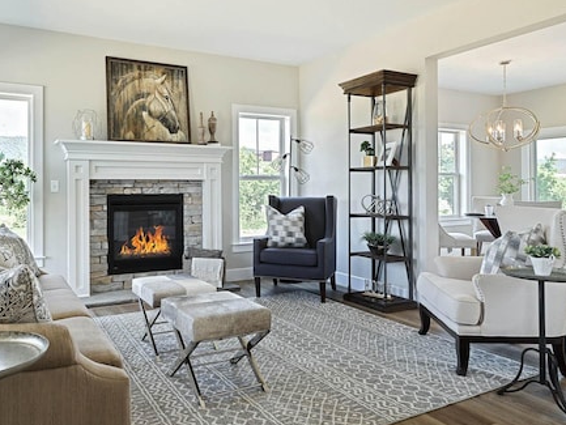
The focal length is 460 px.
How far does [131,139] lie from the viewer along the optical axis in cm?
486

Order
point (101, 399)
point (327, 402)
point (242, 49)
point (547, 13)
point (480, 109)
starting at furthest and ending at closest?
point (480, 109)
point (242, 49)
point (547, 13)
point (327, 402)
point (101, 399)

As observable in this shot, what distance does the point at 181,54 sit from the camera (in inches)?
208

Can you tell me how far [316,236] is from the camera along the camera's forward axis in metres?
5.21

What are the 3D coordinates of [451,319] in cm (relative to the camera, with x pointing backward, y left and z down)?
(-299, -105, 68)

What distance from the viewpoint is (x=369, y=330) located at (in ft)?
12.3

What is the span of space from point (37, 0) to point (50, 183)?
1698 mm

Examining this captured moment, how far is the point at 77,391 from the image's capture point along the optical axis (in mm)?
1574

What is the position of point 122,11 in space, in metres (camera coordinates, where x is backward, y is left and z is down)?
(-4.09, 1.48, -1.85)

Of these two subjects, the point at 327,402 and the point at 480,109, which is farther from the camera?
the point at 480,109

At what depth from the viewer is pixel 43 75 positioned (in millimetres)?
4447

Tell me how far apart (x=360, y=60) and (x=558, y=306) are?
11.0ft

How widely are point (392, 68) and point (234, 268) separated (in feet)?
9.50

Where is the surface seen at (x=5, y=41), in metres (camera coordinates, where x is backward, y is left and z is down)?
(-4.26, 2.72, -1.68)

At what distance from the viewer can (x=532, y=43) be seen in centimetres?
533

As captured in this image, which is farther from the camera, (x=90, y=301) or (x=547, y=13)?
(x=90, y=301)

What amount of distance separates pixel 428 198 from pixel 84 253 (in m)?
3.49

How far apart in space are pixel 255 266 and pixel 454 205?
417cm

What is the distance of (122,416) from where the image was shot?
1670 mm

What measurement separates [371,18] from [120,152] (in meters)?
2.85

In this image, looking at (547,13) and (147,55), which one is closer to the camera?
(547,13)

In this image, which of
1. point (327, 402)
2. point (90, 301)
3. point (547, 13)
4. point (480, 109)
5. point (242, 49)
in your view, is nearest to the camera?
point (327, 402)

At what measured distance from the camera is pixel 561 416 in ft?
7.83
